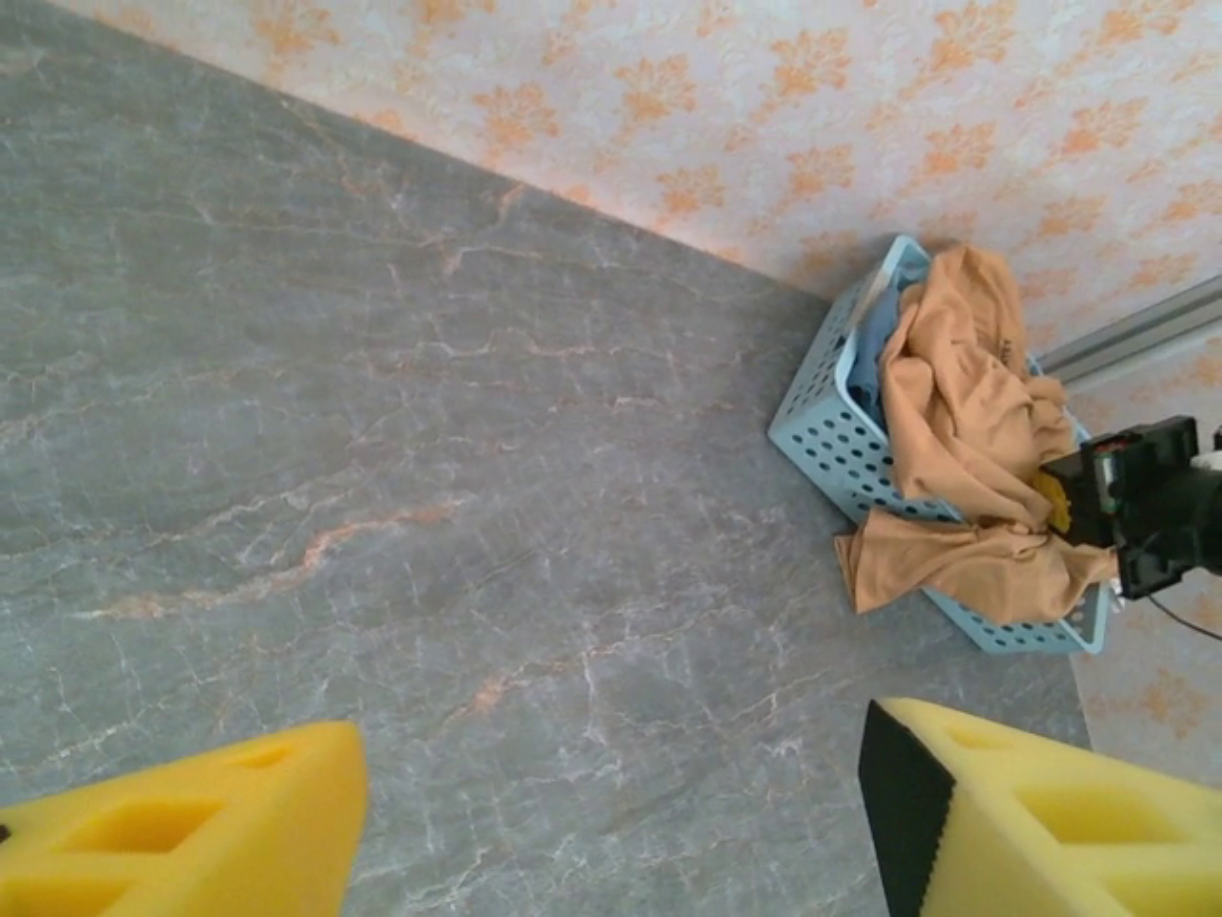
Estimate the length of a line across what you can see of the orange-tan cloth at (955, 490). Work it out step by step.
Physical size ≈ 22.5 cm
Opposite edges: (901, 309), (995, 620)
Apparent size = √((995 - 901)² + (620 - 309)²) = 325 px
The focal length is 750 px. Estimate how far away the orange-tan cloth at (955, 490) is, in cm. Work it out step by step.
Depth = focal length · physical size / apparent size = 750 · 22.5 / 325 = 51.9 cm
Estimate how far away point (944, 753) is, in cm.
7.5
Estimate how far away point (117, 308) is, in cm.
35.8
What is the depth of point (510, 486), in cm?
43.5
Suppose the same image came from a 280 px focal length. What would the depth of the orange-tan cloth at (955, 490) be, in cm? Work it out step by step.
Depth = focal length · physical size / apparent size = 280 · 22.5 / 325 = 19.4 cm
